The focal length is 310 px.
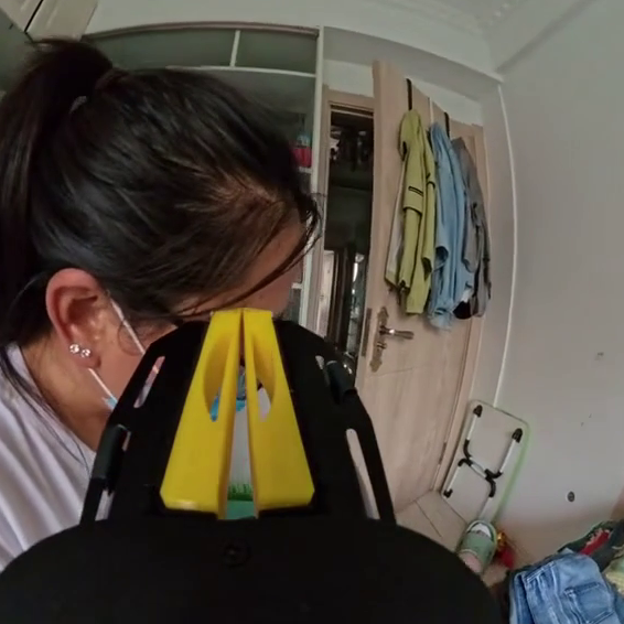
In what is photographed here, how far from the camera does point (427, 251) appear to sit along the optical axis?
1.224m

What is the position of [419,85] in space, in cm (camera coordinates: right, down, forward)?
(77.6, -148.5, 170.9)

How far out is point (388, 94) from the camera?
4.205 feet

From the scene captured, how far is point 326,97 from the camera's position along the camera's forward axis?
1.611m

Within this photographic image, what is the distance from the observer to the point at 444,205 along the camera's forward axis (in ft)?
4.305

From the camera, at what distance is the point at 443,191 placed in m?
1.329

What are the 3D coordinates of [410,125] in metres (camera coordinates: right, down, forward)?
(0.503, -0.883, 1.315)

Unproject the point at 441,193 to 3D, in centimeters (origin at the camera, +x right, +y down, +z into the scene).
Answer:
(60.9, -53.4, 132.1)

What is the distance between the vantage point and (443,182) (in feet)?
4.411

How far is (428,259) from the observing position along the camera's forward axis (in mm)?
1227

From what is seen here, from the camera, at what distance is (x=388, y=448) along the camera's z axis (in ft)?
5.187

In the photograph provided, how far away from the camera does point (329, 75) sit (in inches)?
62.52
